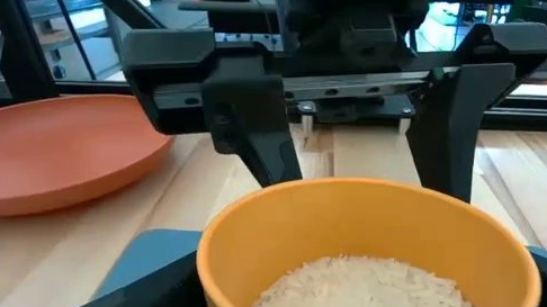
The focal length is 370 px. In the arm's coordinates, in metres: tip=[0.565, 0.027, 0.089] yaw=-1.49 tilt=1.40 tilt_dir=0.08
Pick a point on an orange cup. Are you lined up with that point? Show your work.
Orange cup: pixel (305, 219)
Going straight down, the gripper lands at: (360, 272)
Offset right in the image ≈ -0.017 m
Offset up in the image ≈ 0.008 m
Image right, in the arm's axes = (cos(yaw), sin(yaw)) = (cos(-1.49), sin(-1.49)) = (0.081, -0.997)
Image up, in the arm's axes = (-sin(yaw), cos(yaw)) = (0.997, 0.081)
Move = offset right × image right + offset up × image up = -0.017 × (0.081, -0.997) + 0.008 × (0.997, 0.081) = (0.007, 0.018) m
Goal = tip + move = (0.565, 0.027) + (0.007, 0.018) = (0.572, 0.045) m
Distance to move = √(0.007² + 0.018²) = 0.019 m
Lined up (within 0.02 m)? 0.019 < 0.02, so yes
